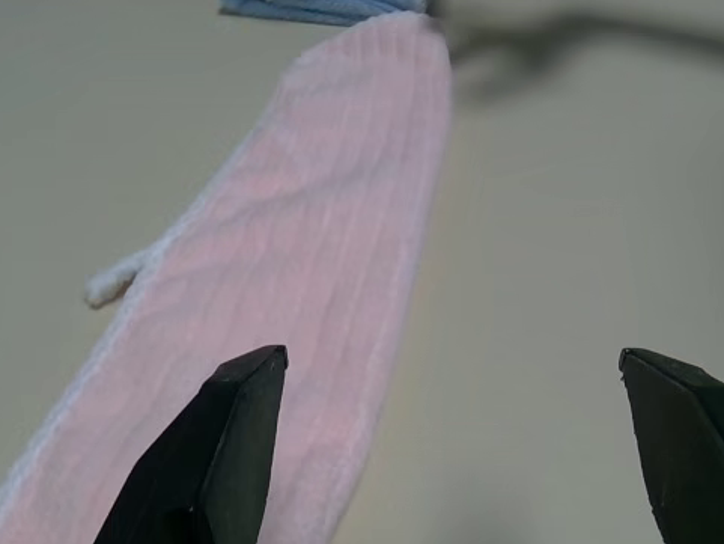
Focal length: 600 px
Q: Which is nearest the camera out of point (182, 540) and point (709, 83)?
1: point (709, 83)
2: point (182, 540)
A: 2
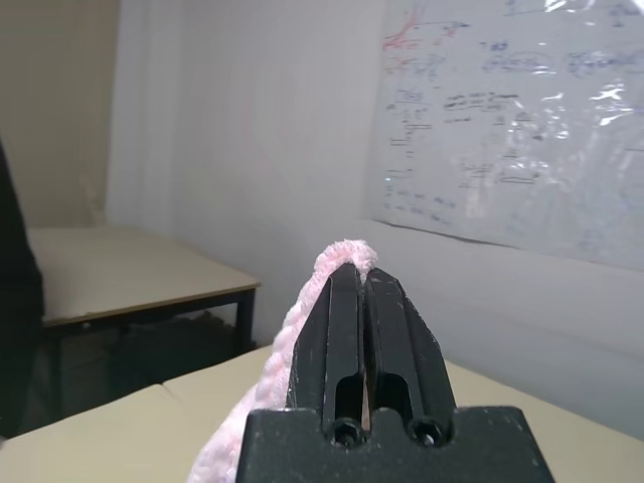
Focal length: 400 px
Q: Which is nearest the camera out of point (422, 200) and point (186, 173)?
1: point (186, 173)
2: point (422, 200)
A: 2
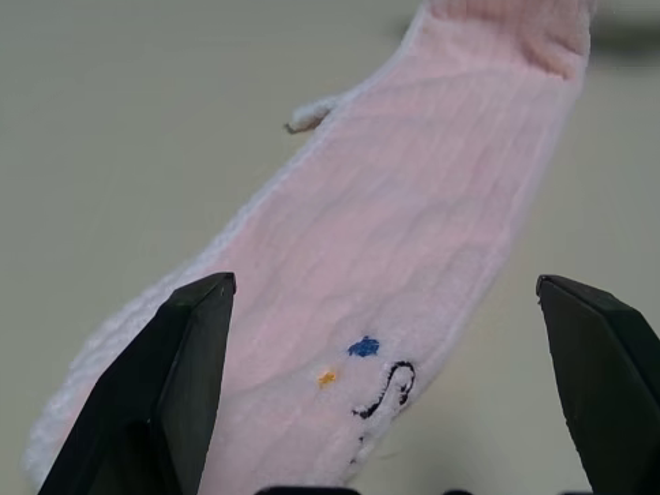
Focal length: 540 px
Q: Which is nearest the camera out of point (407, 270) and point (135, 67)?
1: point (135, 67)
2: point (407, 270)
A: 2
